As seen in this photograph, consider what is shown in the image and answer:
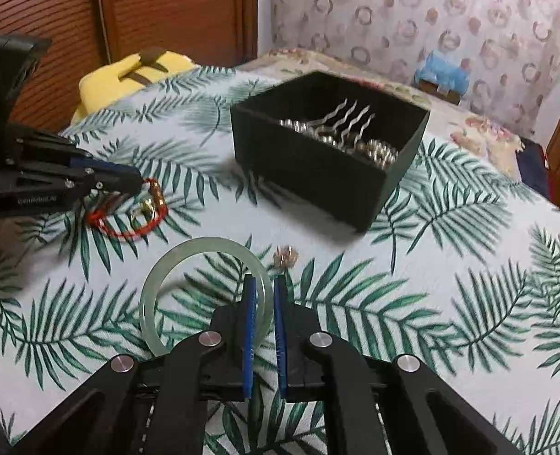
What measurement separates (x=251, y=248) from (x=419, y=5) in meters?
2.089

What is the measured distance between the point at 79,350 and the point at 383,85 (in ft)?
4.511

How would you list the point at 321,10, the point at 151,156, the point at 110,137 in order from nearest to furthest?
the point at 151,156 < the point at 110,137 < the point at 321,10

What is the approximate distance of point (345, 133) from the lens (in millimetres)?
245

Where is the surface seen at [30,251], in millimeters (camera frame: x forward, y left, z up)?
(167, 207, -23)

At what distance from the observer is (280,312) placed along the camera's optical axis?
93 mm

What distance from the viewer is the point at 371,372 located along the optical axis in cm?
7.3

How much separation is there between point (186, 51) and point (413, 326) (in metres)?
1.203

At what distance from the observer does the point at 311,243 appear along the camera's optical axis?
7.42 inches

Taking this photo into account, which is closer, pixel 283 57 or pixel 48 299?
pixel 48 299

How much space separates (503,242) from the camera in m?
0.192

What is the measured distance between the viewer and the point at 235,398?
69 mm

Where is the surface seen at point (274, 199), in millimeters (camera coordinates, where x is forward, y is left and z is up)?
(215, 4, 21)

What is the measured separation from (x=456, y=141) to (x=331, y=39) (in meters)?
1.451

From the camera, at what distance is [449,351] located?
0.137 meters

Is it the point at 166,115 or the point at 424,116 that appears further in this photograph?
the point at 166,115

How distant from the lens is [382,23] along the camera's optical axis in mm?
1500

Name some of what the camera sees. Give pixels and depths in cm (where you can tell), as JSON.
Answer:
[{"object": "silver hair comb", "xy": [349, 111], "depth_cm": 24.8}, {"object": "pale green jade bangle", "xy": [170, 272]}, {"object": "small gold brooch", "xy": [284, 257], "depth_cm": 18.0}, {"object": "box", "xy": [312, 161], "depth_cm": 18.4}]
